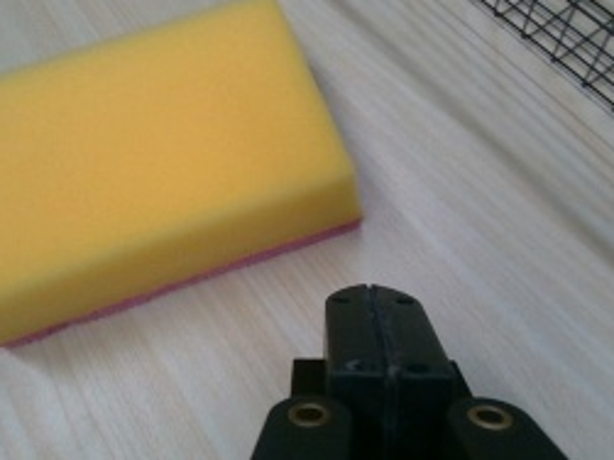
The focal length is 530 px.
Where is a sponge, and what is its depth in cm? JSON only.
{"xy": [138, 162], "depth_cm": 13.5}
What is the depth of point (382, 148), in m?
0.165
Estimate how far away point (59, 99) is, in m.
0.144
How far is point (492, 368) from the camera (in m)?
0.139
